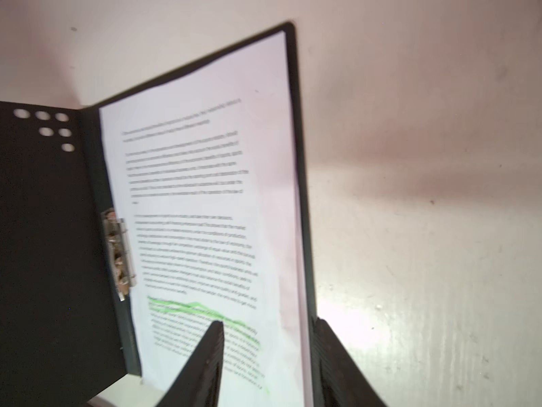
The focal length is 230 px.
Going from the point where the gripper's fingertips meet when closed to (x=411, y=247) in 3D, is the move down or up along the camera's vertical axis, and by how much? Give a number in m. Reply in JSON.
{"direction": "up", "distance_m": 0.027}

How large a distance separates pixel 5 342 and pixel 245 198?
0.789 feet

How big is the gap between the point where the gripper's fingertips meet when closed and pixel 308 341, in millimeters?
93

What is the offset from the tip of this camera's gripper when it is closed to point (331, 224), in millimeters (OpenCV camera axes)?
(43, -37, 55)

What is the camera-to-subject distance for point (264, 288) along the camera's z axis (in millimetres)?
179

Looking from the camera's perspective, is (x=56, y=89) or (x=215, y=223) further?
(x=56, y=89)

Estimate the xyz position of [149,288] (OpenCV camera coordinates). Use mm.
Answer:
(-131, 85, 242)

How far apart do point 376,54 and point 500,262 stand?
0.388 ft

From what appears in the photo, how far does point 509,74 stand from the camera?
0.105 m

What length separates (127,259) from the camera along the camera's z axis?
0.252 m

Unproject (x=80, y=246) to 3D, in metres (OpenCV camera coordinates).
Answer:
(-0.207, 0.043, 0.241)

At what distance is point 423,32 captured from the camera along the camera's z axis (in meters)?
0.115

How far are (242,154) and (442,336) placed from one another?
163 millimetres

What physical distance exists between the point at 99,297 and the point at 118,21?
268 millimetres

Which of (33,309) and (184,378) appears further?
(33,309)

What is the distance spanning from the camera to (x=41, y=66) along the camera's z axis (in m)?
0.272

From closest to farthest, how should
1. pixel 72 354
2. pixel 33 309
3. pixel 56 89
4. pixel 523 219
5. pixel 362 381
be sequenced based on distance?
pixel 362 381 → pixel 523 219 → pixel 33 309 → pixel 72 354 → pixel 56 89

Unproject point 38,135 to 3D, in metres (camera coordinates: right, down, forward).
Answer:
(-0.225, -0.062, 0.214)

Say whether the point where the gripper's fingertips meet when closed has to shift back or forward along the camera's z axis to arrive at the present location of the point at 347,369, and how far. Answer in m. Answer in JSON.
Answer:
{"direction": "back", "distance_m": 0.027}

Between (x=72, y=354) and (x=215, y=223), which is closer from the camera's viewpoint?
(x=215, y=223)

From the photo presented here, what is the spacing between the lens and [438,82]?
115mm

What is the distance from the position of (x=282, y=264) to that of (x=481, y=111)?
0.448 feet

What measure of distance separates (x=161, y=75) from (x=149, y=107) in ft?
0.095

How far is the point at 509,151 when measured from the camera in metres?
0.109

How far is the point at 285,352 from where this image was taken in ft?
0.591

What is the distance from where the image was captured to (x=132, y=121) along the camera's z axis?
214 mm

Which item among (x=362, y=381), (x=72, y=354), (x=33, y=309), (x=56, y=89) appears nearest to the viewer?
(x=362, y=381)
